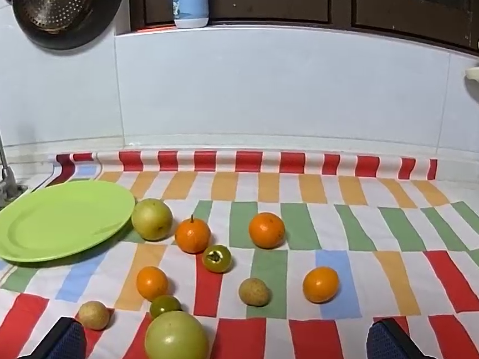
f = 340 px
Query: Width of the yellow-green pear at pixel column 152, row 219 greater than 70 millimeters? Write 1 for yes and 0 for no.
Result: 0
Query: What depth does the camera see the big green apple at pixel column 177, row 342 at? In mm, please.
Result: ~231 millimeters.
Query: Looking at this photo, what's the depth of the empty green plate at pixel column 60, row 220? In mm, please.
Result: ~443 millimeters.
